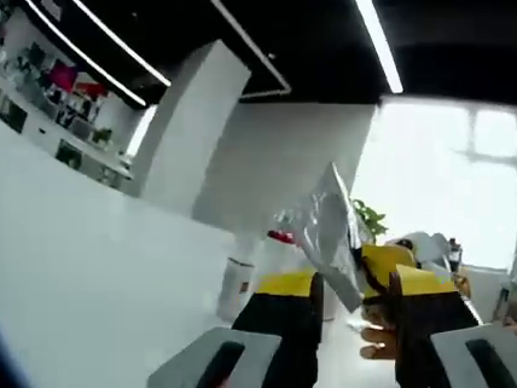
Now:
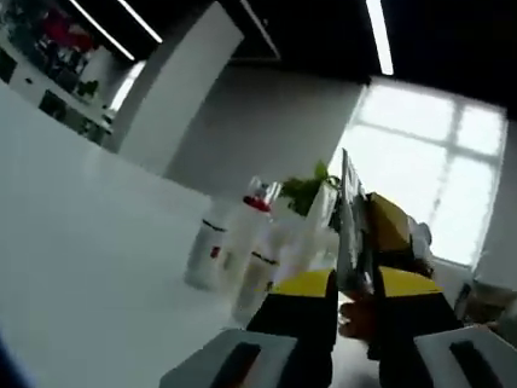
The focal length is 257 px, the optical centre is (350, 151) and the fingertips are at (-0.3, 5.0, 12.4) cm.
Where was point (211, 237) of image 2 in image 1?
[240, 273]
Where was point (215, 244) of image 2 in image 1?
[244, 280]
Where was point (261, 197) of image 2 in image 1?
[284, 230]
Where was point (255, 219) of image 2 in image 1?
[281, 252]
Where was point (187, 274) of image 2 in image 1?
[219, 312]
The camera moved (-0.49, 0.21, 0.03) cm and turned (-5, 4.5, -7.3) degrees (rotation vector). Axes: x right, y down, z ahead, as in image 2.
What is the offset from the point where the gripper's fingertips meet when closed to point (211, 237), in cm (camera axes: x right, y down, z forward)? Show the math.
In image 1: (240, 273)
Lens distortion: too large to triangulate
Estimated depth ≈ 25.3 cm
Right of the camera ≈ -16.0 cm
Down from the camera ≈ 9.9 cm
Offset = (right, down, depth) - fingertips = (-16.0, 9.9, 25.3) - (-0.3, 5.0, 12.4) = (-15.7, 4.9, 12.9) cm
Is that point where the fingertips would close? no
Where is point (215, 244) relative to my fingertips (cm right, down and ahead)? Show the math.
In image 1: (244, 280)
Lens distortion: too large to triangulate
Estimated depth ≈ 25.6 cm
Right of the camera ≈ -15.8 cm
Down from the camera ≈ 10.9 cm
Offset = (right, down, depth) - fingertips = (-15.8, 10.9, 25.6) - (-0.3, 5.0, 12.4) = (-15.5, 5.9, 13.2) cm
Is that point where the fingertips would close? no
